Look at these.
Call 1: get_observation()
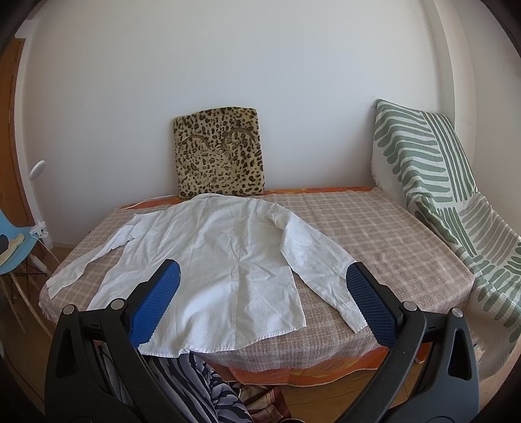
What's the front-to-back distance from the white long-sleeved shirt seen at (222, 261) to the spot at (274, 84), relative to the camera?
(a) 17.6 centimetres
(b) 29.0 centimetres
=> (b) 29.0 centimetres
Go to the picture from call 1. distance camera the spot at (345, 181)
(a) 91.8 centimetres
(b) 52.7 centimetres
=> (a) 91.8 centimetres
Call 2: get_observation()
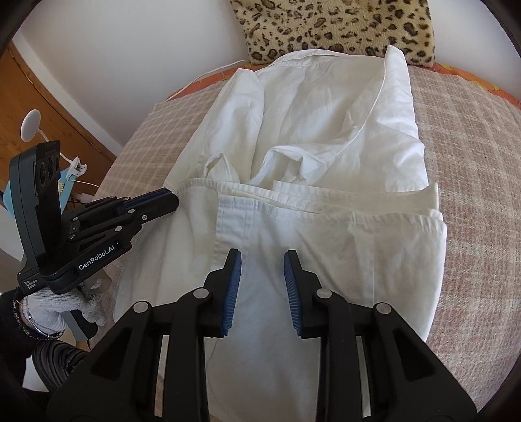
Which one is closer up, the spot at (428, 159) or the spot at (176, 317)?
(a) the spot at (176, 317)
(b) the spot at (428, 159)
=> (a) the spot at (176, 317)
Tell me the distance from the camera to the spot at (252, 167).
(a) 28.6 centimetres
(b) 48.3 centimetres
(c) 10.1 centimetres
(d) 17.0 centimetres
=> (d) 17.0 centimetres
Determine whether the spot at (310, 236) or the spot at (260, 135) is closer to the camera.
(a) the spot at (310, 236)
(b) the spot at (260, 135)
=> (a) the spot at (310, 236)
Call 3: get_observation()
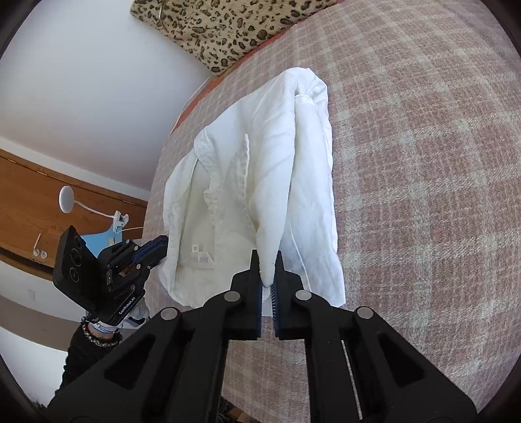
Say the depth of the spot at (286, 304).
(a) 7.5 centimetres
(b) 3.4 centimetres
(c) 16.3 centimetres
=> (a) 7.5 centimetres
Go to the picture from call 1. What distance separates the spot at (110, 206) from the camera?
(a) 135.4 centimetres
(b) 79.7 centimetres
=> (b) 79.7 centimetres
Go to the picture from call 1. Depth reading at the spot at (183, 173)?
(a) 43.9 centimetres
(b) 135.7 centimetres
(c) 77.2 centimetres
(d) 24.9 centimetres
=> (c) 77.2 centimetres
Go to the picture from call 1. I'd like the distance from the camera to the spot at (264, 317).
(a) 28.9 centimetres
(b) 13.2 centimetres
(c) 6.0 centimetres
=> (a) 28.9 centimetres
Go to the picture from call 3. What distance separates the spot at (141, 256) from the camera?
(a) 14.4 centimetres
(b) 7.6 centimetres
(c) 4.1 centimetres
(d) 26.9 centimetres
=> (a) 14.4 centimetres
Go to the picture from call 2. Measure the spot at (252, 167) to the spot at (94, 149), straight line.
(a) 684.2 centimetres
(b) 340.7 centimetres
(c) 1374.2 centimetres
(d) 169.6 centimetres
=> (d) 169.6 centimetres
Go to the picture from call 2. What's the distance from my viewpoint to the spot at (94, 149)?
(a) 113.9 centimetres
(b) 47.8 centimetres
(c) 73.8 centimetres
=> (a) 113.9 centimetres
